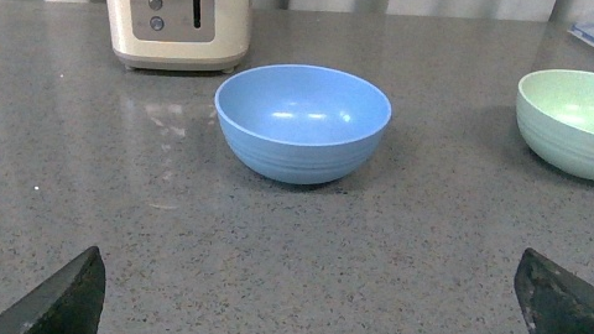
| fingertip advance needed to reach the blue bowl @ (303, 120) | 32.4cm |
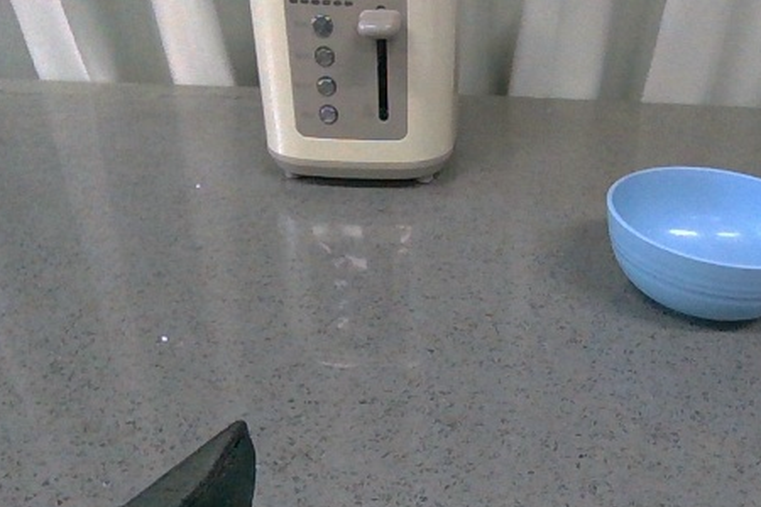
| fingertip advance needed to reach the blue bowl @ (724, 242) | 33.0cm |
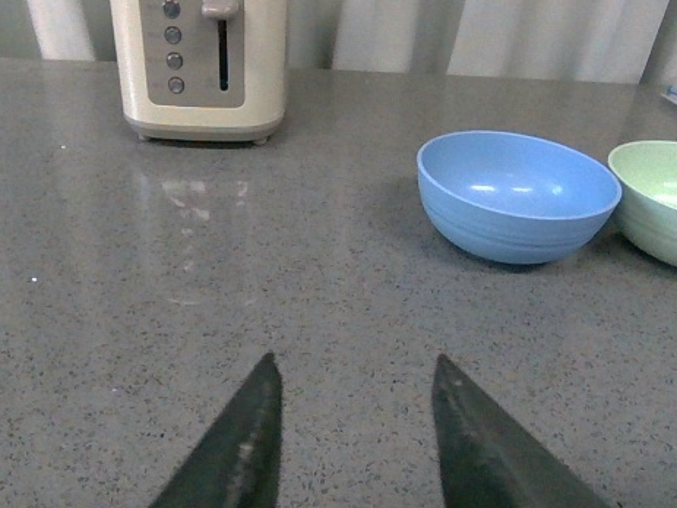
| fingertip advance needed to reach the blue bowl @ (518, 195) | 33.2cm |
